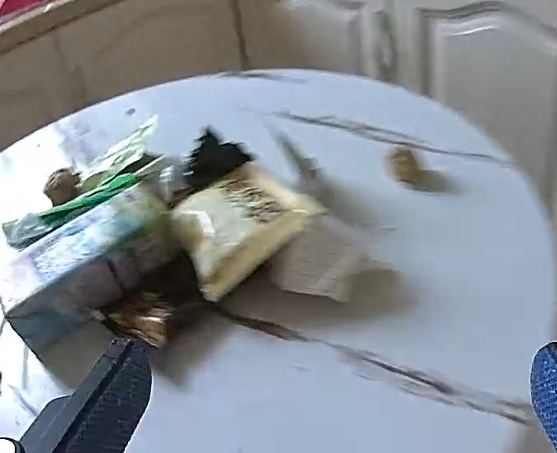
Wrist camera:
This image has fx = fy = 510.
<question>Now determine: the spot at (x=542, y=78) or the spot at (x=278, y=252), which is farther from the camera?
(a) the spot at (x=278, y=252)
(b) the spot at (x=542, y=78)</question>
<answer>(b)</answer>
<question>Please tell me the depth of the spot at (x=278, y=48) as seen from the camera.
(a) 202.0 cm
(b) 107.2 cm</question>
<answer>(b)</answer>
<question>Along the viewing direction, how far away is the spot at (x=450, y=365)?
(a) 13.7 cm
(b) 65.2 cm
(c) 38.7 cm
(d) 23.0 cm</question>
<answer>(d)</answer>
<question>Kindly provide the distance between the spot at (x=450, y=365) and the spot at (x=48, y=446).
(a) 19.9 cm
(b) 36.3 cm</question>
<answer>(a)</answer>
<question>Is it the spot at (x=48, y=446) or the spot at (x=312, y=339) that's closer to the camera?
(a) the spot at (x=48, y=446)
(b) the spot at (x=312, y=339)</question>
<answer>(a)</answer>
